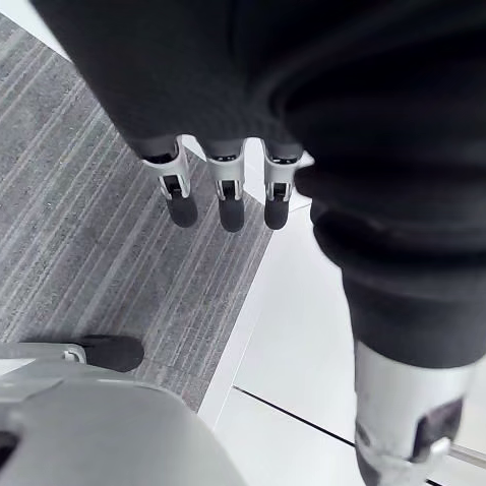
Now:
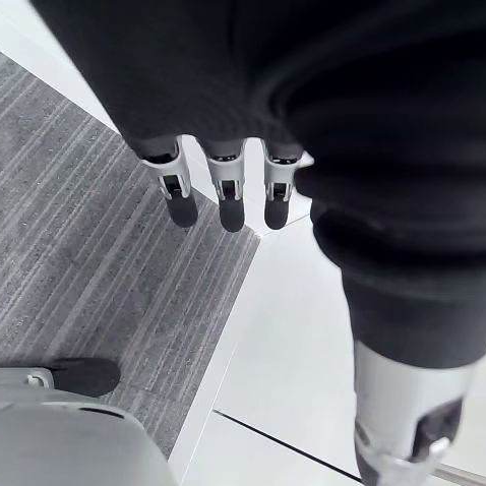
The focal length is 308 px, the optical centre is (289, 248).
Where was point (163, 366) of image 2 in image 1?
[184, 344]
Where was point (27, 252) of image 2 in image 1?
[53, 232]
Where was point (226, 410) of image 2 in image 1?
[244, 386]
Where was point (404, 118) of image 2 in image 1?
on the gripper
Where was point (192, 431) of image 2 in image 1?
[213, 405]
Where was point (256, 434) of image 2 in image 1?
[276, 410]
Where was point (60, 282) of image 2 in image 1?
[86, 261]
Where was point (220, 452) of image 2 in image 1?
[240, 425]
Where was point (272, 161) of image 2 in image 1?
on the gripper
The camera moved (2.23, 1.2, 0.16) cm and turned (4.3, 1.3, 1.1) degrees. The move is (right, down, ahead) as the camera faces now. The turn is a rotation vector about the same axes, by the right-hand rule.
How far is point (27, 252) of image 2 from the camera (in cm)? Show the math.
Same point in image 1: (53, 232)
Lens distortion: small
With the camera's turn undone = (53, 232) rotated by (-4.3, -1.3, -1.1) degrees = (42, 260)
Shift in x = 42 − 27 = 15 px
Pixels from centre = 42 − 289 = -247 px
Depth = (focal length × move right − pixels from centre × move ahead) / shift = (308 × 2.23 − (-247) × 0.16) / 15 = (686.84 − (-39.52)) / 15 = 726.36 / 15 = 48.4 cm
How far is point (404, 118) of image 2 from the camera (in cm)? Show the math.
Same point in image 1: it moves with the camera, so can't triangulate
Depth by eye ≈ 5.1 cm
